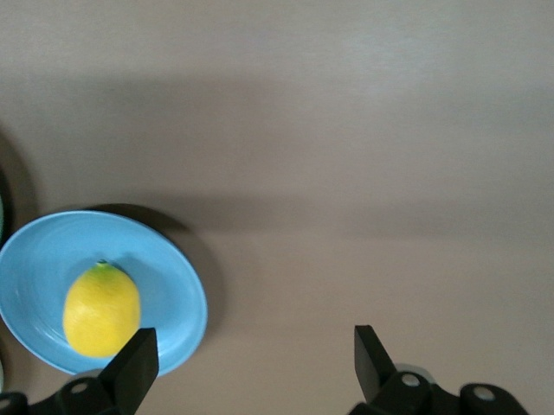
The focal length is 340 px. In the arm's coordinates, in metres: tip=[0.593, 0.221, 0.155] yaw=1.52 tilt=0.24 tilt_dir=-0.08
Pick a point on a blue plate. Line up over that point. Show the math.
Blue plate: pixel (56, 246)
Going straight down, the gripper lands at: (266, 212)
Offset right in the picture ~ -0.198 m
Offset up in the picture ~ -0.029 m
Picture right, in the arm's axes = (cos(yaw), sin(yaw)) = (cos(1.52), sin(1.52)) = (0.051, 0.999)
Picture up, in the arm's axes = (-sin(yaw), cos(yaw)) = (-0.999, 0.051)
Move = offset right * picture right + offset up * picture up = -0.198 * (0.051, 0.999) + (-0.029) * (-0.999, 0.051) = (0.019, -0.199) m
New position = tip + move = (0.593, 0.221) + (0.019, -0.199) = (0.612, 0.022) m
Length of the move = sqrt(0.019**2 + (-0.199)**2) = 0.200 m
Lined up before the move (within 0.02 m)? 0.200 >= 0.02, so no
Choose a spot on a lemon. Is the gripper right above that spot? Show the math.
Lemon: pixel (102, 302)
Going straight down, the gripper lands at: (266, 212)
Offset right in the picture ~ -0.139 m
Offset up in the picture ~ -0.060 m
Picture right, in the arm's axes = (cos(yaw), sin(yaw)) = (cos(1.52), sin(1.52)) = (0.051, 0.999)
Picture up, in the arm's axes = (-sin(yaw), cos(yaw)) = (-0.999, 0.051)
Move = offset right * picture right + offset up * picture up = -0.139 * (0.051, 0.999) + (-0.060) * (-0.999, 0.051) = (0.053, -0.142) m
New position = tip + move = (0.593, 0.221) + (0.053, -0.142) = (0.646, 0.079) m
Length of the move = sqrt(0.053**2 + (-0.142)**2) = 0.152 m
Lined up (within 0.02 m)? 0.152 >= 0.02, so no
